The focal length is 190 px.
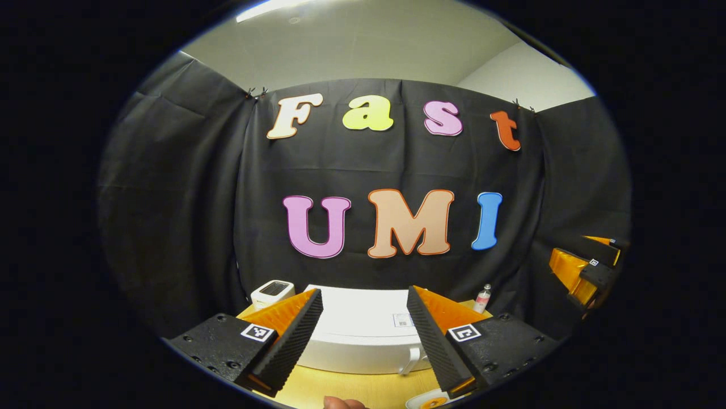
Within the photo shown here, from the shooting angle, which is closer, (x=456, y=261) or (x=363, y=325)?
(x=363, y=325)

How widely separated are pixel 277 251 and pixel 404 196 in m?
0.610

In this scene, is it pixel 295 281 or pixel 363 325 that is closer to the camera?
pixel 363 325

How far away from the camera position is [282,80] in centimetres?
85.9

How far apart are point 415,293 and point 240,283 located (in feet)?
3.140

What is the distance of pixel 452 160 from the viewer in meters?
0.684

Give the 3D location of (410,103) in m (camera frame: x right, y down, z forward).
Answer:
(0.233, -0.573, 0.720)

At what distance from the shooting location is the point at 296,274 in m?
0.716

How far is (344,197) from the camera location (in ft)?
2.327

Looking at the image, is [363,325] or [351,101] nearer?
[363,325]

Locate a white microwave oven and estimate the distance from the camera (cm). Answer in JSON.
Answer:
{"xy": [363, 334], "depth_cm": 29.9}

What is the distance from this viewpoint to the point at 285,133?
0.737m

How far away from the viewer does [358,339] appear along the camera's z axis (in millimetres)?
280

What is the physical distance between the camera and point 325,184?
2.351 ft

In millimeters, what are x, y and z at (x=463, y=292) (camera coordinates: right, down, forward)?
(476, 449, 674)

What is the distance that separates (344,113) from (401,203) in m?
0.529

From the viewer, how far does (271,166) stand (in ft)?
2.392

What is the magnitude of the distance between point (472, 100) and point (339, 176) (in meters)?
0.889
